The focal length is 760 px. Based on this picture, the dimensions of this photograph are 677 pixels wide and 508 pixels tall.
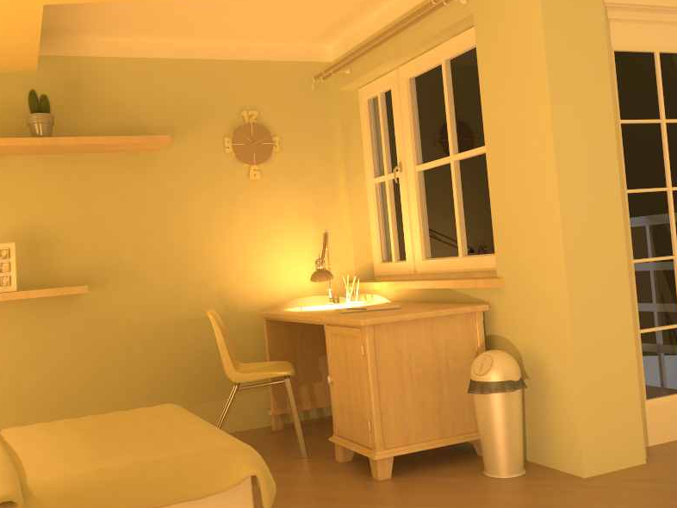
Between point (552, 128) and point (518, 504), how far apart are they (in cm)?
152

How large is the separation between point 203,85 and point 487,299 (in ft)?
7.21

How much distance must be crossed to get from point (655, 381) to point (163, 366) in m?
2.65

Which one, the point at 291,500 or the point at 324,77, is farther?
the point at 324,77

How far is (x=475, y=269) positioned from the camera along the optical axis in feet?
13.1

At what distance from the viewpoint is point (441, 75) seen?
4201 millimetres

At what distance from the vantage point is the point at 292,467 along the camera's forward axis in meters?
3.73

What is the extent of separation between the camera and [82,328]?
14.1 ft

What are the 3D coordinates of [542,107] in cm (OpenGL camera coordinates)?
(86, 62, -328)

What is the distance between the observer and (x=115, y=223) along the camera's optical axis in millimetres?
4395

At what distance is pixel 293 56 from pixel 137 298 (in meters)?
1.84

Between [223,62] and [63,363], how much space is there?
2054 millimetres

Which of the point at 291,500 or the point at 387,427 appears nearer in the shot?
the point at 291,500

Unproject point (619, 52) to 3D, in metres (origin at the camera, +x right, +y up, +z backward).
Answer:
(1.33, 0.95, -3.69)

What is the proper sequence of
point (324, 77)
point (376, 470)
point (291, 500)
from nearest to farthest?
1. point (291, 500)
2. point (376, 470)
3. point (324, 77)

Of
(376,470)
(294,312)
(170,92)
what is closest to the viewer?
(376,470)

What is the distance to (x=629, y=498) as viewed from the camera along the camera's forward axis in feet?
9.60

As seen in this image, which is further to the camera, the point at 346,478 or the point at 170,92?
the point at 170,92

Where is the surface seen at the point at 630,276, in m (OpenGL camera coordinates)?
(1.36, -0.11, -3.63)

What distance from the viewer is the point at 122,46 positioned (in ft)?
14.6

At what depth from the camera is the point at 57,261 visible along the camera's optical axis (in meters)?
4.24

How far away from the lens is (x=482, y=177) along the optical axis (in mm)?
3937

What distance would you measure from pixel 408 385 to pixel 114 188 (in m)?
2.10
